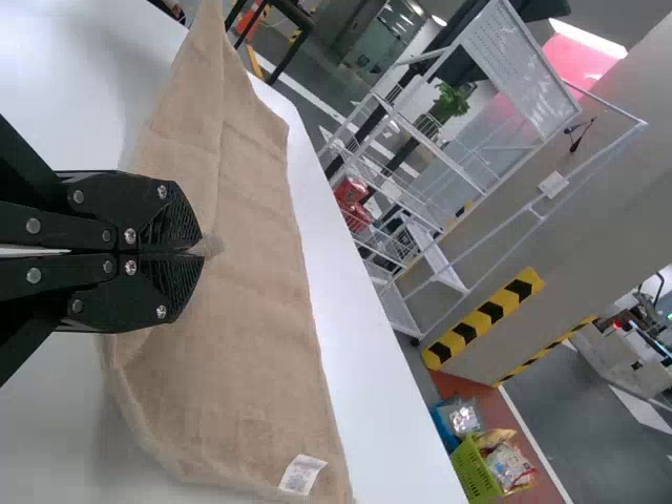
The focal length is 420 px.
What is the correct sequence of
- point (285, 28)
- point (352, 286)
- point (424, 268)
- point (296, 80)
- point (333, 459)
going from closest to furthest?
1. point (333, 459)
2. point (352, 286)
3. point (424, 268)
4. point (296, 80)
5. point (285, 28)

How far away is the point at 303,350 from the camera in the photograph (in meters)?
0.40

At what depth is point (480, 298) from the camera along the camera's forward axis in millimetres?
2273

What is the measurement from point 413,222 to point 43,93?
2.19m

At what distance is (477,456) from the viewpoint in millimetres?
1721

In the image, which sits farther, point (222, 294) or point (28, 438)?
point (222, 294)

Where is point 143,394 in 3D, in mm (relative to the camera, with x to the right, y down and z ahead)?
(-127, 94, 265)

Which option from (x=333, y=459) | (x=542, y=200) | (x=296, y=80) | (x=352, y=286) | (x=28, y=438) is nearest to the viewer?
(x=28, y=438)

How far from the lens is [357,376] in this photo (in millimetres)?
437

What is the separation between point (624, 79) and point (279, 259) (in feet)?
7.88

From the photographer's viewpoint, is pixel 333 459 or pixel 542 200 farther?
pixel 542 200

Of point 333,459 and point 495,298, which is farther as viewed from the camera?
point 495,298

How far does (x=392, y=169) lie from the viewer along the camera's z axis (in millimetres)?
2520

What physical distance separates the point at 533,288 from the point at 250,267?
200.8cm

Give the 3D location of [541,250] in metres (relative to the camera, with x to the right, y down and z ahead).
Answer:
(1.029, 0.005, 2.114)

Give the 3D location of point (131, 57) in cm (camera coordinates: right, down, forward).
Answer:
(-32.8, -30.3, 64.3)

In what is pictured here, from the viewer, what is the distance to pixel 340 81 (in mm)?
8143

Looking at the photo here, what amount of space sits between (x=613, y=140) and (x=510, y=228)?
0.64 meters

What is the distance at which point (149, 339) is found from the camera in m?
0.29

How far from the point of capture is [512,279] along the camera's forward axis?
2175mm

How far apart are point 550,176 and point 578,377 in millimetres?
3535

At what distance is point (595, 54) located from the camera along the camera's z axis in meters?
2.42

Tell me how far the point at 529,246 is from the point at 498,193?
16.54 inches
